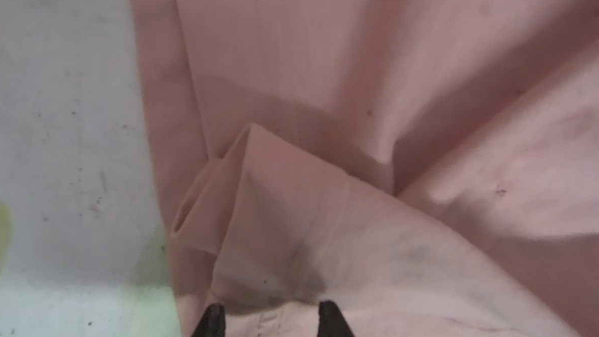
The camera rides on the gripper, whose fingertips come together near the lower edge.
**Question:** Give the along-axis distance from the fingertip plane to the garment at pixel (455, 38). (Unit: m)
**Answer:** 0.026 meters.

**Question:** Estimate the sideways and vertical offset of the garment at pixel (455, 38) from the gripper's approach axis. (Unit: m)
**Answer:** Right: 0.048 meters, up: 0.069 meters.

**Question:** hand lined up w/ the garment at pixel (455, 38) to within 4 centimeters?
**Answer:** No.

